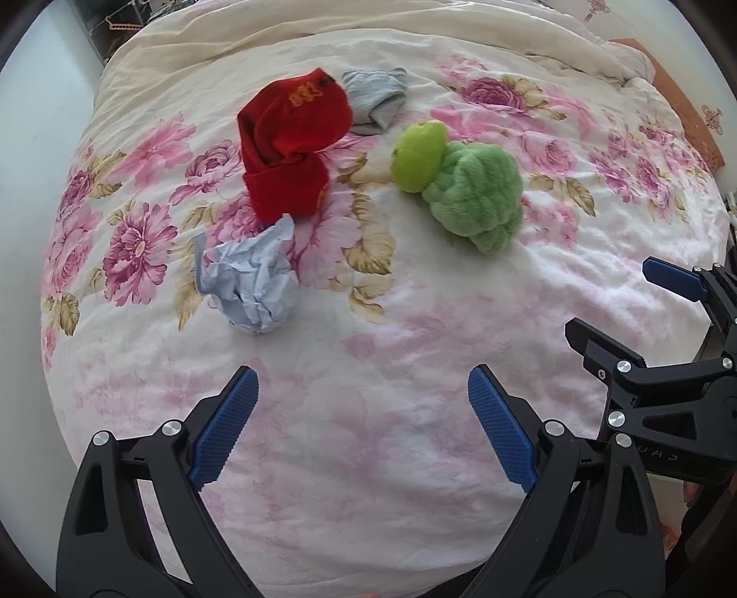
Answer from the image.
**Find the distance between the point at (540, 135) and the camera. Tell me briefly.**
Along the camera's viewing axis, the point at (540, 135) is 24.7 centimetres out.

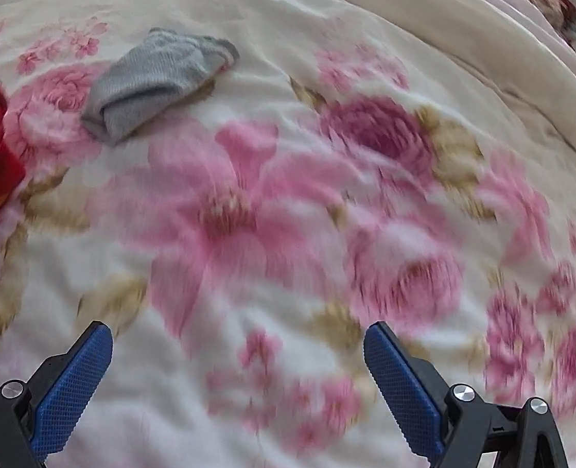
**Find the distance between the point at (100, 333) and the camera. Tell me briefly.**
Along the camera's viewing axis, the point at (100, 333) is 9.0 centimetres out.

